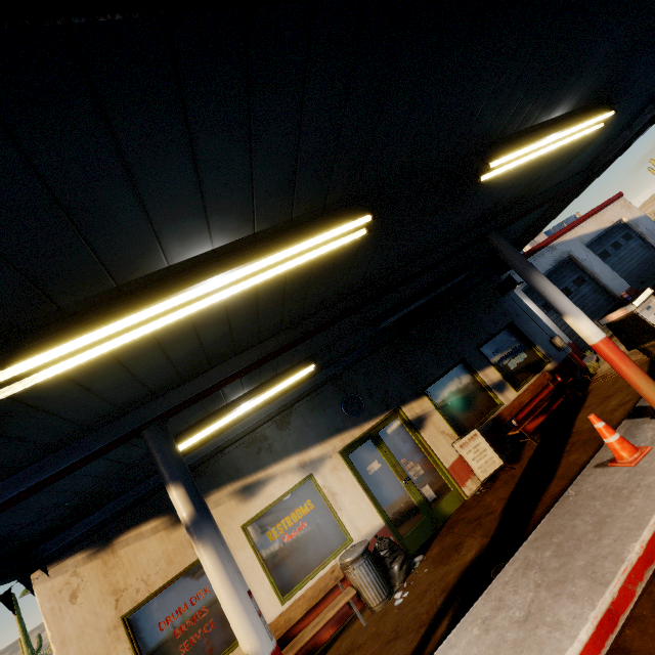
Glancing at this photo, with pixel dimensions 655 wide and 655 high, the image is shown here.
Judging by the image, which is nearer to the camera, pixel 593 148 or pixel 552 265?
pixel 593 148

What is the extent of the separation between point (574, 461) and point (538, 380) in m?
3.58

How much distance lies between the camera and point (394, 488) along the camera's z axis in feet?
24.5

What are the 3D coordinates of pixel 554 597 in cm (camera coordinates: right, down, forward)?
(236, 281, 342)

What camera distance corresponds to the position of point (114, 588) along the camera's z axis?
19.2ft

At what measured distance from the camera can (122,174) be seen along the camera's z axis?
1.56 metres

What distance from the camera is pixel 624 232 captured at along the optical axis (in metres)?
14.9

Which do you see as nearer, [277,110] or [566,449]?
[277,110]

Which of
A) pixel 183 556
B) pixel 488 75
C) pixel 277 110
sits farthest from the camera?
pixel 183 556

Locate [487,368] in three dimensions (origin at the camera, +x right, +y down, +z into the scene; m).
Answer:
(4.50, 1.16, 9.20)

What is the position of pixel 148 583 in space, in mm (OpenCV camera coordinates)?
(-3248, 4663, 5957)

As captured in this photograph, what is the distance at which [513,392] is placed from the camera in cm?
899

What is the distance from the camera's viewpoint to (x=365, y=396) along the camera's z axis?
8242 millimetres

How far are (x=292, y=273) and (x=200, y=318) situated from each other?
0.98 meters

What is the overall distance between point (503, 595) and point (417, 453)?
4.00 metres

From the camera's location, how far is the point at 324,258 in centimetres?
346

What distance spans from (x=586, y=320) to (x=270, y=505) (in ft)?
22.3

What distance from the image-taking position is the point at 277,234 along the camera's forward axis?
2.58 meters

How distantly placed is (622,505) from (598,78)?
16.8 feet

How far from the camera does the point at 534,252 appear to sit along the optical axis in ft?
42.5

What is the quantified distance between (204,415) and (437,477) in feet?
18.4

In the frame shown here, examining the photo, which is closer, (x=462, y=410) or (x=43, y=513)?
(x=43, y=513)

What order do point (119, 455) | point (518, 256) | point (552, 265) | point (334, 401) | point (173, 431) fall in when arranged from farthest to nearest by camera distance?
point (552, 265), point (334, 401), point (518, 256), point (173, 431), point (119, 455)
